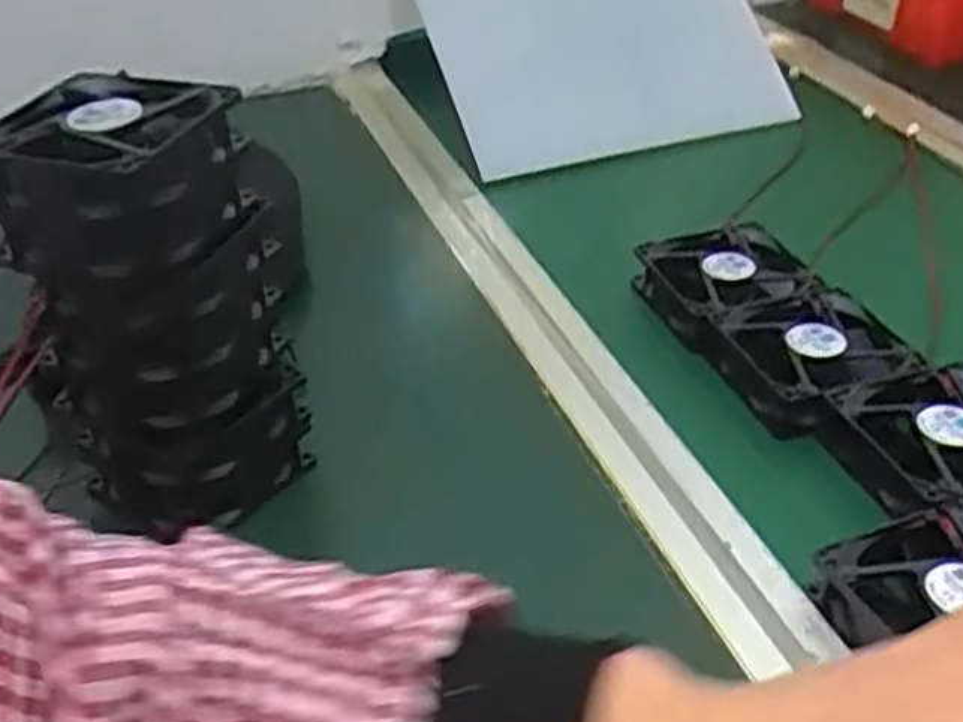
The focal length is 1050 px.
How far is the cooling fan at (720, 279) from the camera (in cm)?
58.8
